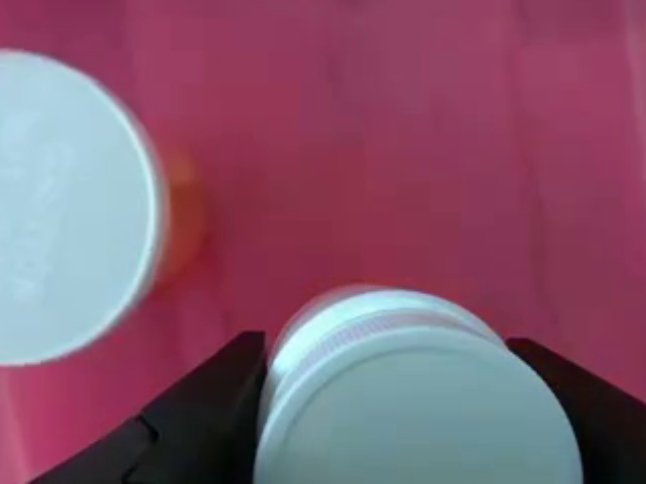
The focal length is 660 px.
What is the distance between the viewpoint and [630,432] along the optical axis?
7.2cm

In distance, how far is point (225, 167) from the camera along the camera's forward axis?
0.161m

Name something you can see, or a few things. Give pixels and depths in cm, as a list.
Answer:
- white cap (418, 476): 6.8 cm

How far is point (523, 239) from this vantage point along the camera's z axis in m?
0.163

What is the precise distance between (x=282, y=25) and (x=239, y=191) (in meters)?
0.041

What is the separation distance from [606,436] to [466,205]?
0.094 meters

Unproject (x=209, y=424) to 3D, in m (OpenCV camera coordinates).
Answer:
(-0.013, 0.021, 0.074)

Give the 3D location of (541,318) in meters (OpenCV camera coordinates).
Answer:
(0.056, 0.020, 0.165)

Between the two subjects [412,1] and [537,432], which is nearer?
[537,432]

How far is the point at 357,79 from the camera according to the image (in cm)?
16.0

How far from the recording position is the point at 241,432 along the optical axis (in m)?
0.081

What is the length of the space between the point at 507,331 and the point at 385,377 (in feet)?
0.343

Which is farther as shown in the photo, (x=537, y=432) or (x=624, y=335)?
(x=624, y=335)

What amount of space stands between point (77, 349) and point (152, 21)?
0.093m

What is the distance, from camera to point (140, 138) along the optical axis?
0.309 feet

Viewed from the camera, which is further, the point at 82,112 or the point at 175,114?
the point at 175,114

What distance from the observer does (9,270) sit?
9.4 cm

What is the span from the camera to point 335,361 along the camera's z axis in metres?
0.069
